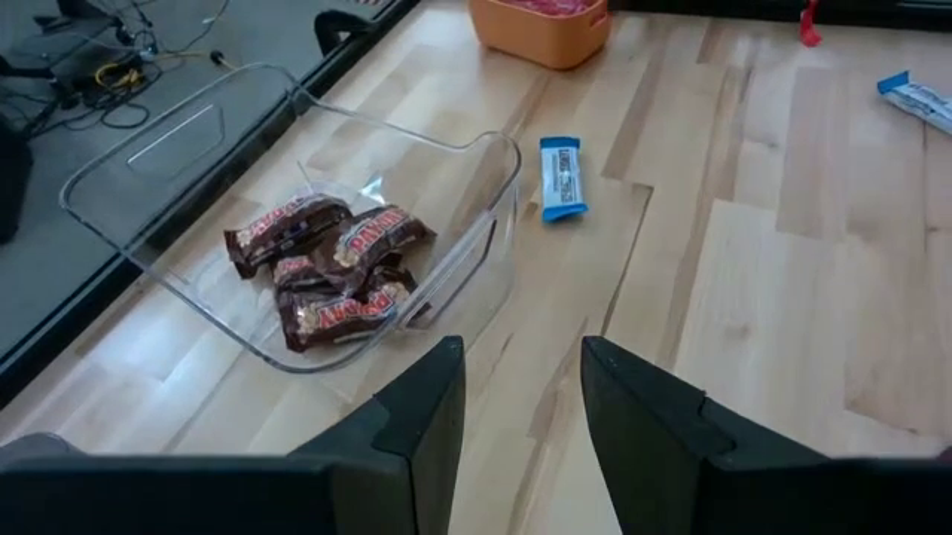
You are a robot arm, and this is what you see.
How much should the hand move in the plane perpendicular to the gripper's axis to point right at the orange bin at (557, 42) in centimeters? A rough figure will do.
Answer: 6 centimetres to the right and 11 centimetres up
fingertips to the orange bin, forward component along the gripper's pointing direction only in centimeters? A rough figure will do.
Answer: approx. 42 centimetres
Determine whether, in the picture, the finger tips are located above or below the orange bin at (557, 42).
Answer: below
